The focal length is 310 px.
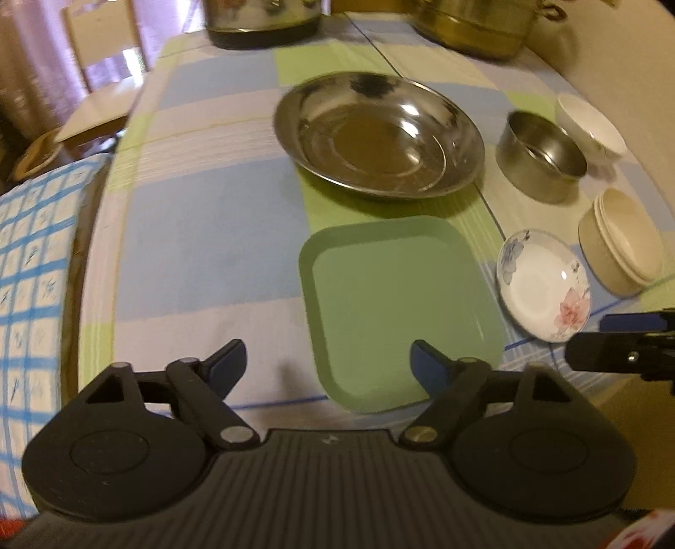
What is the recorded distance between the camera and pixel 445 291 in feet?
0.739

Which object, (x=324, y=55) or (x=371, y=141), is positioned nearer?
(x=371, y=141)

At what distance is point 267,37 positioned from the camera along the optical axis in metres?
0.407

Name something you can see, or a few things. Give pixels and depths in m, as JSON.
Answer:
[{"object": "table", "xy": [203, 237], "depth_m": 0.245}, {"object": "green square plate", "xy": [397, 308], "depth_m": 0.219}]

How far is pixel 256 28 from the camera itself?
1.276 feet

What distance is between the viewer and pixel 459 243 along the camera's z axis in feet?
0.819

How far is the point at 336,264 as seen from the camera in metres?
0.237

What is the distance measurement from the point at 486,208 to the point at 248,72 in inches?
14.40

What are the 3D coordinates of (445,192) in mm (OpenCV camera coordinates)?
(93, -59, 234)

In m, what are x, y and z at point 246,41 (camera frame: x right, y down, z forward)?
(-0.136, -0.370, 0.407)

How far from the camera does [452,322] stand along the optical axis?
21.3 cm

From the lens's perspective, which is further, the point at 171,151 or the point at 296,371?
the point at 171,151

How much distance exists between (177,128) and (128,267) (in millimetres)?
186

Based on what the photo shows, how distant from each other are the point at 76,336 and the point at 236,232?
60.1cm

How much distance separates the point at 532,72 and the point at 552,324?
55.4cm

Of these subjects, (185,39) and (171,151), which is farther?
(185,39)

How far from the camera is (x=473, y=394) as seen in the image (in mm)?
74

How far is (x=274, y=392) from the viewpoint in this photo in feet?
0.625
